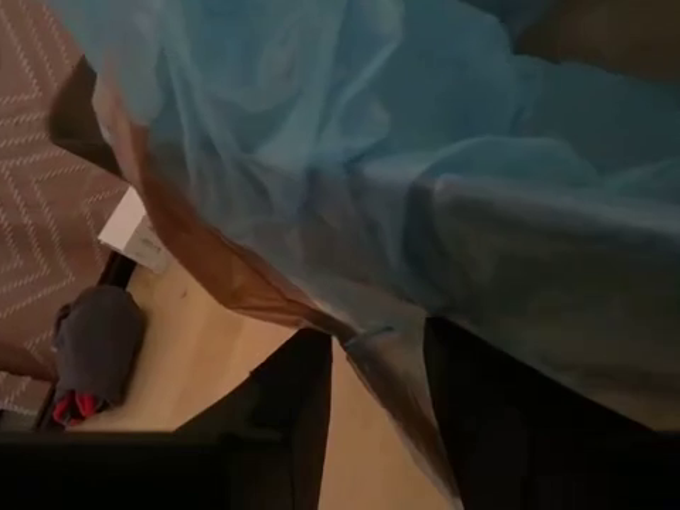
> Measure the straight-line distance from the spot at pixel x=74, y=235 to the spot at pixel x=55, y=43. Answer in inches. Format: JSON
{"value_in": 16.4}
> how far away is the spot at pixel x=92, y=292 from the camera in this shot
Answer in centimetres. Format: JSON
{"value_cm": 39.6}
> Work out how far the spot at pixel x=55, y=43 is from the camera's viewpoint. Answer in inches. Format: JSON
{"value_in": 38.6}
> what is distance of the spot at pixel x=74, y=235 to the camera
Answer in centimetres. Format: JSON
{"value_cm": 102.1}
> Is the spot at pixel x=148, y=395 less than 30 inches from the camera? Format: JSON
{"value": true}
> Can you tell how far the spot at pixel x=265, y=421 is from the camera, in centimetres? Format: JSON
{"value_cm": 6.0}
